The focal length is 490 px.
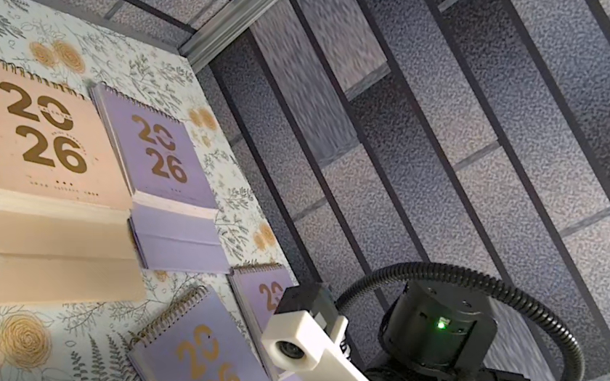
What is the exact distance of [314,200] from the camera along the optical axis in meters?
0.854

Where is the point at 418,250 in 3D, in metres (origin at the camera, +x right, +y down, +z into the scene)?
(0.181, 0.095, 0.796)

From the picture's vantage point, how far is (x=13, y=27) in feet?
1.646

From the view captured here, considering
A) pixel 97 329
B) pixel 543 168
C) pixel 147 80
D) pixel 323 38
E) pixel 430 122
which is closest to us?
pixel 97 329

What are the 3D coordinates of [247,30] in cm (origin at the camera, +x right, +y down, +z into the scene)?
(-10.4, -25.7, 89.2)

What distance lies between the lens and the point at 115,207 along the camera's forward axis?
1.533 ft

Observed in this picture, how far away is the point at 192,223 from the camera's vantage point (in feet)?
1.962

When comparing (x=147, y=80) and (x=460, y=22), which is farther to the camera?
(x=460, y=22)

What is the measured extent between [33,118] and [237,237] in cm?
31.7

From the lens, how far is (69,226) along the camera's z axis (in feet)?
1.393

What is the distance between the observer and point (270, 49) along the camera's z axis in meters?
0.878

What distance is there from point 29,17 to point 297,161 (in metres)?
0.454

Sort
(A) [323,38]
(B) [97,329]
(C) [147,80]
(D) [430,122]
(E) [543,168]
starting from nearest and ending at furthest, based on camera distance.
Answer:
(B) [97,329]
(C) [147,80]
(E) [543,168]
(D) [430,122]
(A) [323,38]

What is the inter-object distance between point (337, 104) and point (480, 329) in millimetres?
535

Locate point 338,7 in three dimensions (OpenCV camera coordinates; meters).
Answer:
(0.051, -0.270, 0.835)

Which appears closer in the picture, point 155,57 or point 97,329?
point 97,329

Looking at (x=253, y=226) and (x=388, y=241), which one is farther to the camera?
(x=388, y=241)

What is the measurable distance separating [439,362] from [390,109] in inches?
19.92

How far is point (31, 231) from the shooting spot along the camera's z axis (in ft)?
1.266

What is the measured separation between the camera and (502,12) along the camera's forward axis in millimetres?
753

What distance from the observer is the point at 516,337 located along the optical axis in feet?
2.462

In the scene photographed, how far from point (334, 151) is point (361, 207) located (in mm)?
100

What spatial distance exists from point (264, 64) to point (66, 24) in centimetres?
36.3
